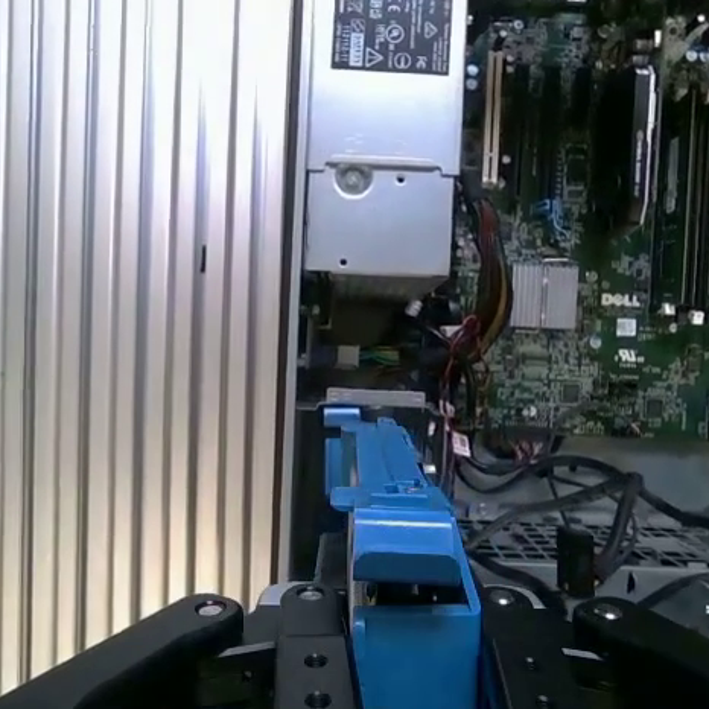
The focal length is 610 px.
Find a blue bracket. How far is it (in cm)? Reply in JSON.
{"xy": [417, 653], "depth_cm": 10.5}
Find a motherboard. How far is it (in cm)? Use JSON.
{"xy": [647, 148], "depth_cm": 33.9}
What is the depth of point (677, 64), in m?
0.405
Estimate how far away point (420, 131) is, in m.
0.263
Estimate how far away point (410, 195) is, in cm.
26.5
